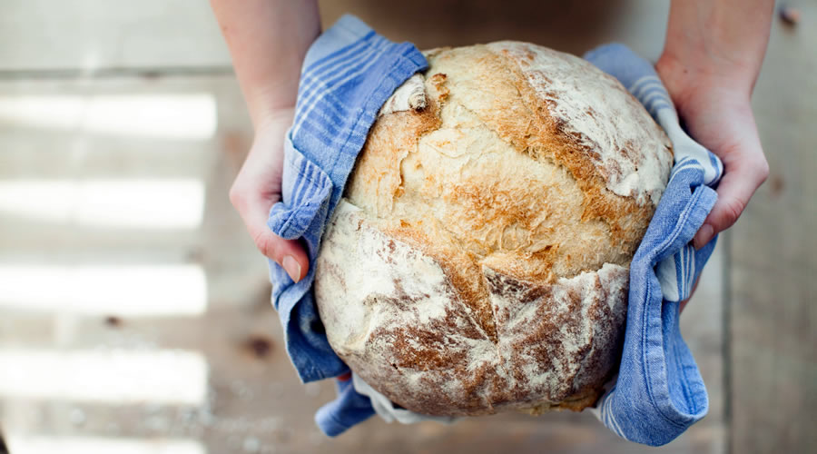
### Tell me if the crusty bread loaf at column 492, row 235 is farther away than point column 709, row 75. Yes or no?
no

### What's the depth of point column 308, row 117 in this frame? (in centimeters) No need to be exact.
I'd say 51cm.

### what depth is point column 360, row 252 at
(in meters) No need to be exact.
0.49m, roughly.

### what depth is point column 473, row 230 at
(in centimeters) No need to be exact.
The depth is 47cm.

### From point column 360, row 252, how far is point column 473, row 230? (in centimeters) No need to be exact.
I get 8cm.

